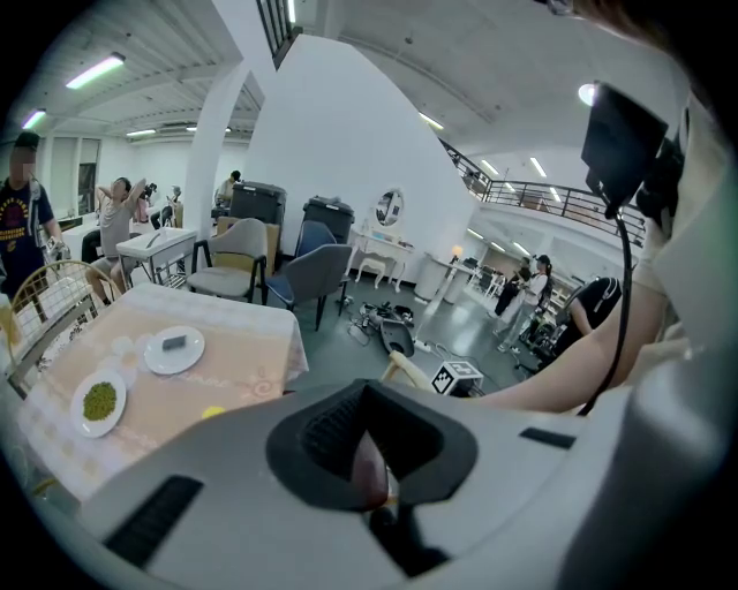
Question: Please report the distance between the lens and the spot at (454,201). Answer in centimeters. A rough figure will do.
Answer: approx. 274 centimeters

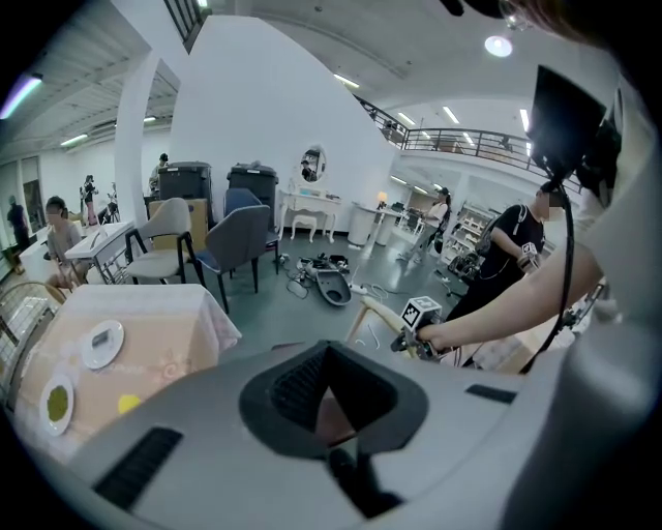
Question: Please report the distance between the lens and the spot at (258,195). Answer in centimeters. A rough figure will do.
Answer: approx. 163 centimeters

